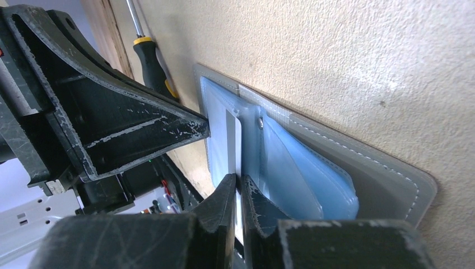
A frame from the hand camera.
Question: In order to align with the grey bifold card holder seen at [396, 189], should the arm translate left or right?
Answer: right

